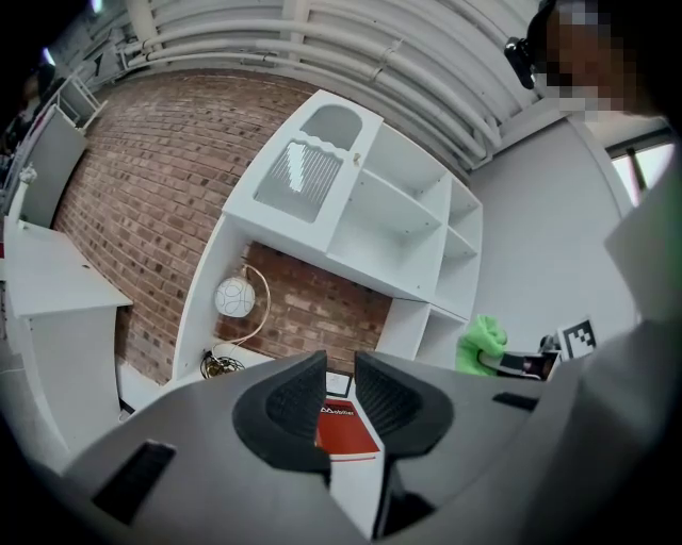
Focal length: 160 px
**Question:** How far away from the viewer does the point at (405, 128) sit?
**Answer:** 1011 millimeters

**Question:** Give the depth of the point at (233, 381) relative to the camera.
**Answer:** 57 millimeters

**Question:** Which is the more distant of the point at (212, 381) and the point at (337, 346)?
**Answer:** The point at (337, 346)

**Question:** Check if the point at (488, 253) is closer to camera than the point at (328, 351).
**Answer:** No

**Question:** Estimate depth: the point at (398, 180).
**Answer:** 800 millimeters

